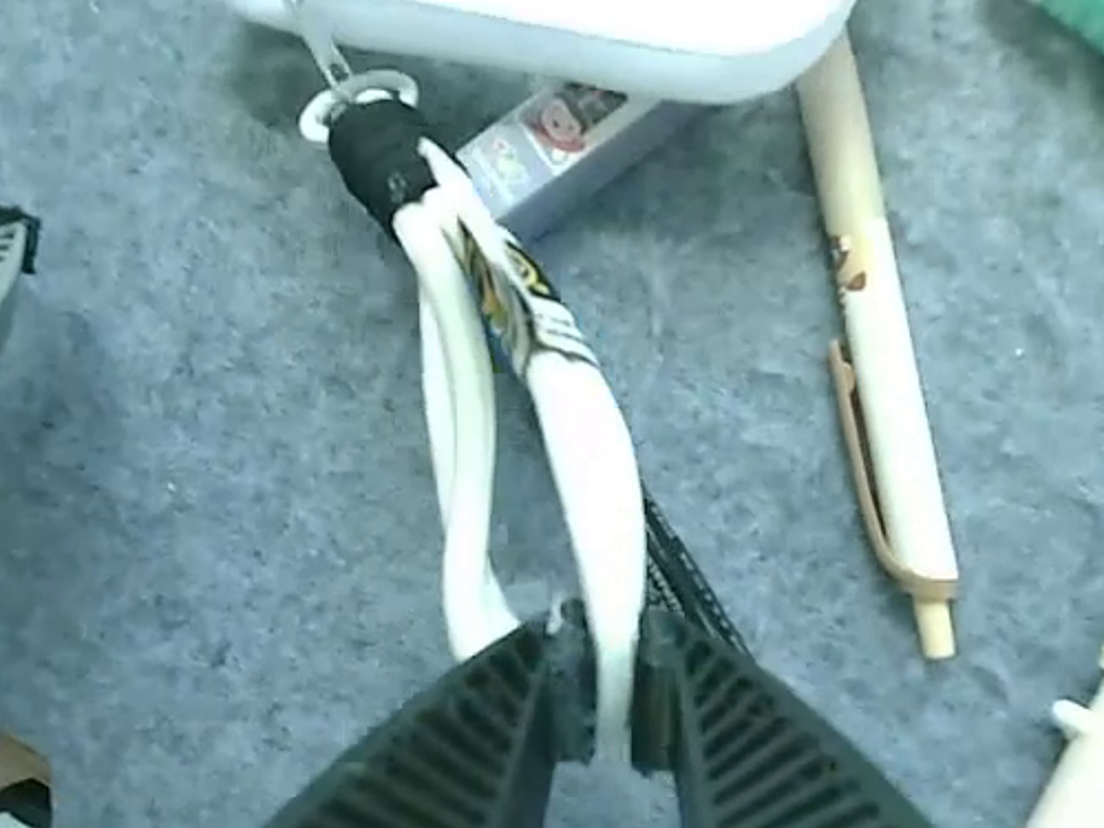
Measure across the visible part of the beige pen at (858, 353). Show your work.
True size ~ 1.4 cm
Opposite edges: (829, 359), (909, 343)
Size in pixels = sqrt((909 - 829)**2 + (359 - 343)**2) = 82 px
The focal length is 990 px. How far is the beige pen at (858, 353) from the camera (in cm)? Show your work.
Depth = focal length * true size / size in pixels = 990 * 1.4 / 82 = 16.9 cm
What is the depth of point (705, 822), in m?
0.091
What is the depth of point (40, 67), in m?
0.207
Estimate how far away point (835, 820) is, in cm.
9.0
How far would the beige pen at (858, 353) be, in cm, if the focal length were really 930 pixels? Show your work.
Depth = focal length * true size / size in pixels = 930 * 1.4 / 82 = 15.9 cm
